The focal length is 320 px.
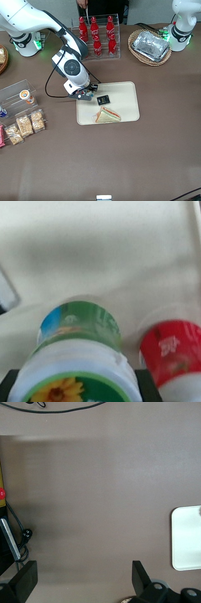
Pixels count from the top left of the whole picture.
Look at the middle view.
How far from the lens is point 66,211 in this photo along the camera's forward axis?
0.201 meters

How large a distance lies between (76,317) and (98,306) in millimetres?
25

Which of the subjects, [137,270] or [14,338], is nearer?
[137,270]

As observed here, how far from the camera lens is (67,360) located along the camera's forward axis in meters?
0.124

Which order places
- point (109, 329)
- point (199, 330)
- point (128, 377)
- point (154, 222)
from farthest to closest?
point (199, 330) > point (154, 222) > point (109, 329) > point (128, 377)

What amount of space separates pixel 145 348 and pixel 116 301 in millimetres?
37

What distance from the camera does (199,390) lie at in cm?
15.4

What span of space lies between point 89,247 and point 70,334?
80mm

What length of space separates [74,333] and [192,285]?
104 millimetres

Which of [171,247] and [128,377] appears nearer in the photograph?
[128,377]

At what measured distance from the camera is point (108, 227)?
20.3 cm

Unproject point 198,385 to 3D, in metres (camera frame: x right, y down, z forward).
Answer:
(0.046, 0.040, 0.157)

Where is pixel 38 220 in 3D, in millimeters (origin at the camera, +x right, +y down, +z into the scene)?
(-40, -52, 204)

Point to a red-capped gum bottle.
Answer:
(187, 367)

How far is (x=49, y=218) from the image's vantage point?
0.203 meters

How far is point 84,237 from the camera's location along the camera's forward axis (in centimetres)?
20.7

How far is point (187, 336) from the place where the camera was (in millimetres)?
210

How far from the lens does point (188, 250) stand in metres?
0.207
